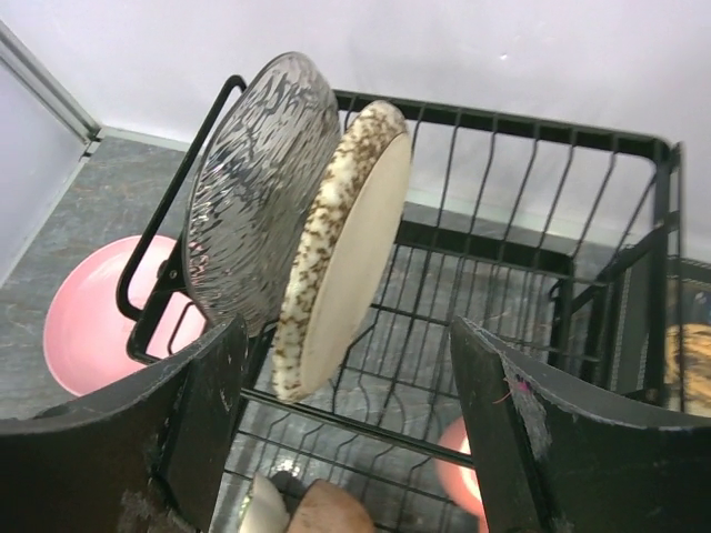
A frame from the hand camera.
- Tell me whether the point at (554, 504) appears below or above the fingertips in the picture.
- Below.
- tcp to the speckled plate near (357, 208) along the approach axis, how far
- 0.063 metres.
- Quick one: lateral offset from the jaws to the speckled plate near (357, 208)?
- Right 0.004 metres.
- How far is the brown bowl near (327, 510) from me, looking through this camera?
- 0.311 metres.
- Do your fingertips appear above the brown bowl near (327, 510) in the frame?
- Yes.
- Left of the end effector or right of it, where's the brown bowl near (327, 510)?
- Left.
